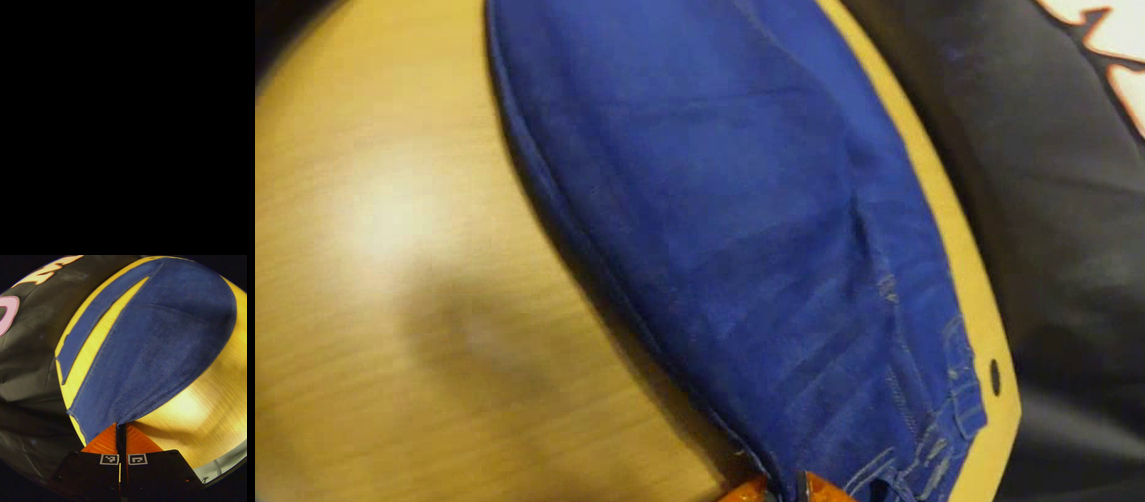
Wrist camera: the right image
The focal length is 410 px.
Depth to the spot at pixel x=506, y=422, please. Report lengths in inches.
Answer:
I'd estimate 3.9 in.
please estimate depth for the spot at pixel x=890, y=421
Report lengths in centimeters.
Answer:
Roughly 18.4 cm from the viewpoint.
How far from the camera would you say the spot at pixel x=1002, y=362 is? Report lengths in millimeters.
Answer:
Somewhere near 451 mm.
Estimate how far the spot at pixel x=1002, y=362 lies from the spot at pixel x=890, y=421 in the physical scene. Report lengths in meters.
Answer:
I get 0.451 m.
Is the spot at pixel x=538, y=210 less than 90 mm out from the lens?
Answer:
no
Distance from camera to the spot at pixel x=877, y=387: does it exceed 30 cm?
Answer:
no
